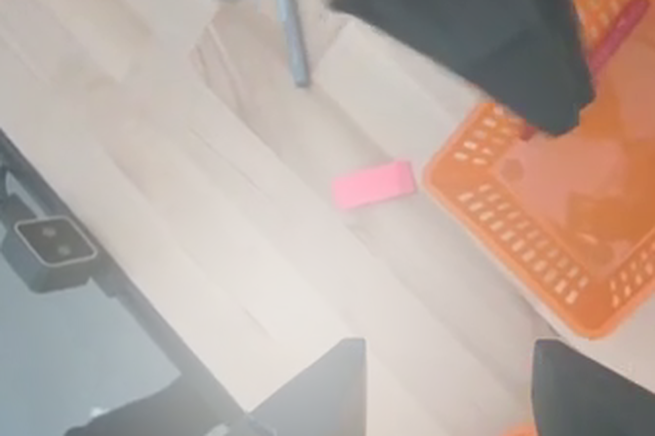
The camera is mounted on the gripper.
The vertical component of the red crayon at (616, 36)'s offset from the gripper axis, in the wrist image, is 0.049 m up.
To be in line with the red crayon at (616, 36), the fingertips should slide 0.098 m right.
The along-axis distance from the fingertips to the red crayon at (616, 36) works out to 0.231 m.
